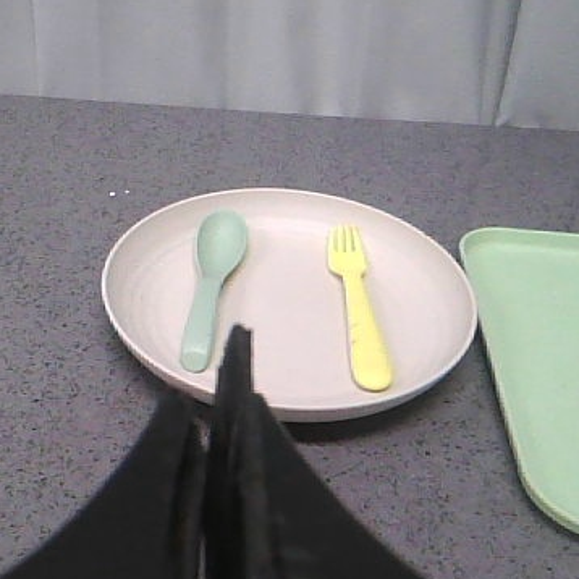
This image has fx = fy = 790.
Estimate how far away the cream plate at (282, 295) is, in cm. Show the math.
Real size ≈ 22.0 cm
Opposite edges: (106, 262), (467, 344)
Size in pixels = sqrt((467 - 106)^2 + (344 - 262)^2) = 370 px
Distance = focal length * real size / size in pixels = 790 * 22.0 / 370 = 47.0 cm
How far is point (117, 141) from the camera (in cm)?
71.5
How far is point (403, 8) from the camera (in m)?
0.71
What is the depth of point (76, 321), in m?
0.50
